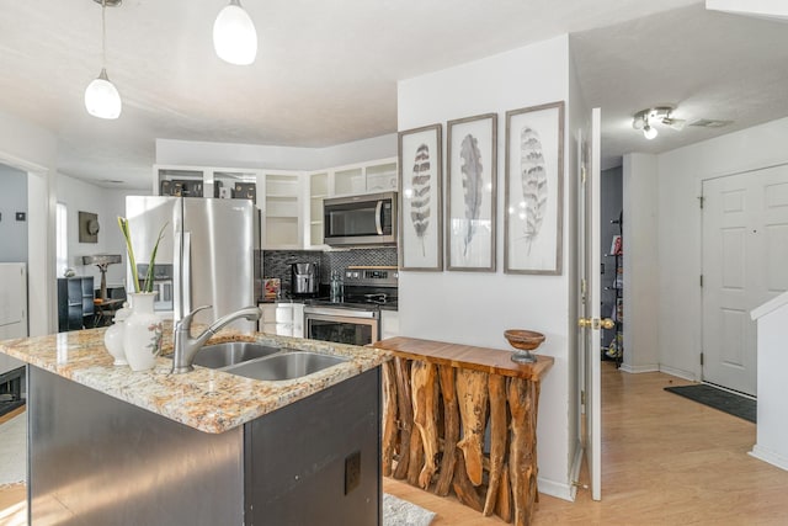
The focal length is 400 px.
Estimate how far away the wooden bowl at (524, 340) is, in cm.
196.1
